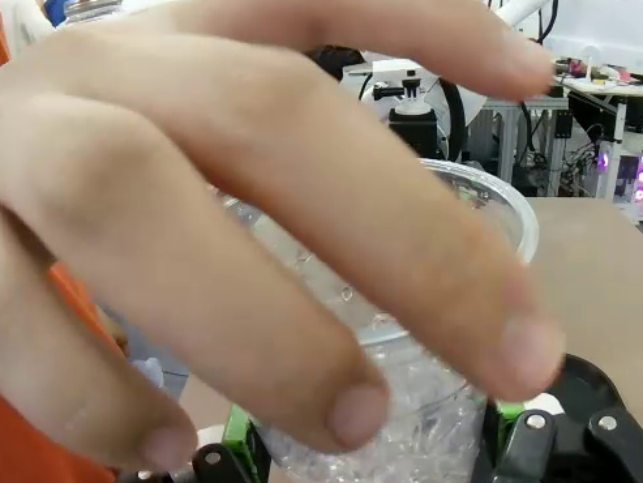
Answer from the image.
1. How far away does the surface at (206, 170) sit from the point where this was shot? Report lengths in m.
Maybe 0.072 m.
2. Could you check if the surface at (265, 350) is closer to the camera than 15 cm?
Yes.
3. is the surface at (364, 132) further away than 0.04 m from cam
Yes.
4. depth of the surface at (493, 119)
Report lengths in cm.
245.2 cm from the camera.
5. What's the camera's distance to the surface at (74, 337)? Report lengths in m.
About 0.071 m from the camera.
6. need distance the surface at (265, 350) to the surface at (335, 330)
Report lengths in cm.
Estimated: 1.1 cm.
